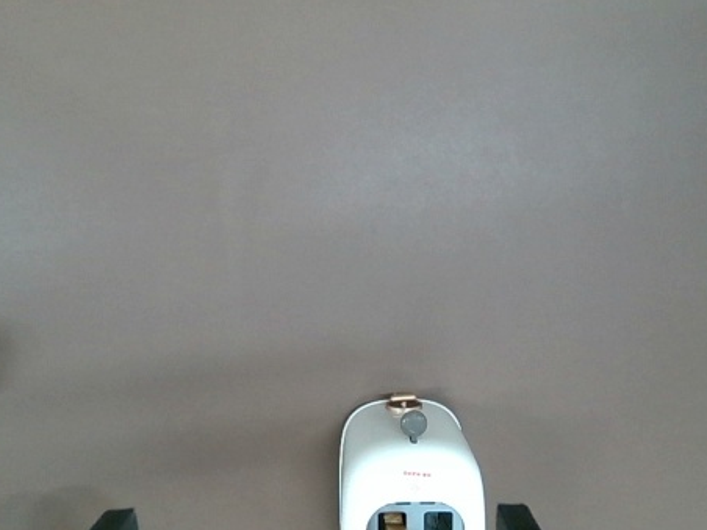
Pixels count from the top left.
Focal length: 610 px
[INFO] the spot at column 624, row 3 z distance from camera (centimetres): 65.1
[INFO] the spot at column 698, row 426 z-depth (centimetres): 67.6
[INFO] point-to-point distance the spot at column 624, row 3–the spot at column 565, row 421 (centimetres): 46.0
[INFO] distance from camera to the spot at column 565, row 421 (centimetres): 67.9
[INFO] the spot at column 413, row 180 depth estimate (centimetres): 66.7
